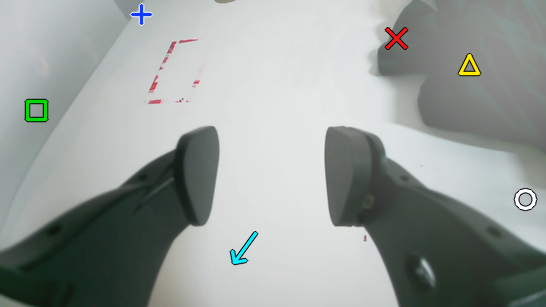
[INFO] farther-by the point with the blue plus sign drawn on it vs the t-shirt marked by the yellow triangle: 0.337 metres.
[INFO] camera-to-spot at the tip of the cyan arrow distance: 0.206 metres.
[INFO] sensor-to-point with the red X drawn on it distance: 0.281 metres.
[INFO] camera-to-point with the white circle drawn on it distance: 0.185 metres.
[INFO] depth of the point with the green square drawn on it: 0.468 metres.
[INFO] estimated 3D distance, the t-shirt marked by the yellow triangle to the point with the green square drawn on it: 0.720 metres.
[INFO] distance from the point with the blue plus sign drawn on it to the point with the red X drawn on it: 0.571 metres.
